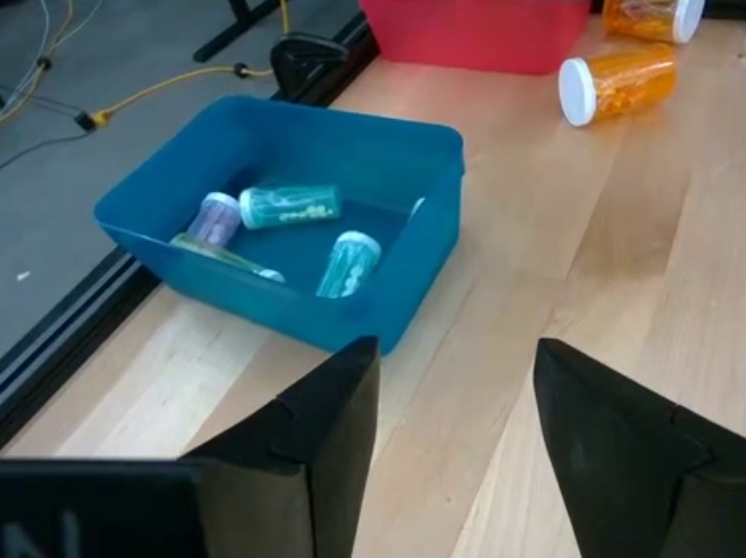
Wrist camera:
Would making a life-size cutout of the orange bottle near (x=616, y=84) as large as the blue bin near (x=255, y=141) really is require scaling it up?
yes
If someone claimed the orange bottle near (x=616, y=84) is smaller than the blue bin near (x=255, y=141), would they be in error?
no
